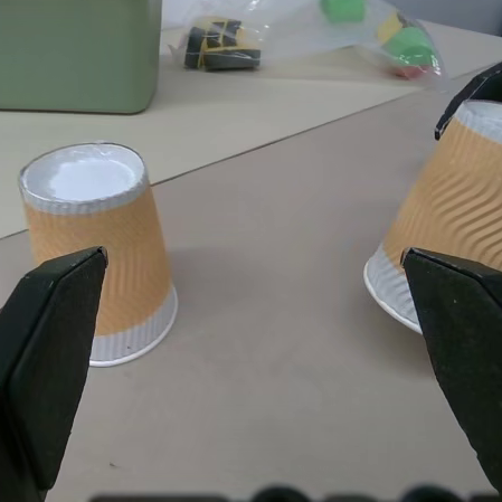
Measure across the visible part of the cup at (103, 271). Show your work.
Actual size ≈ 10.4 cm
Edge pixels: (74, 146), (125, 361)
Size in the image = √((125 - 74)² + (361 - 146)²) = 221 px
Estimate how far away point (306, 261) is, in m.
0.267
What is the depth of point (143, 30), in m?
0.402
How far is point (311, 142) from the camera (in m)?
0.394
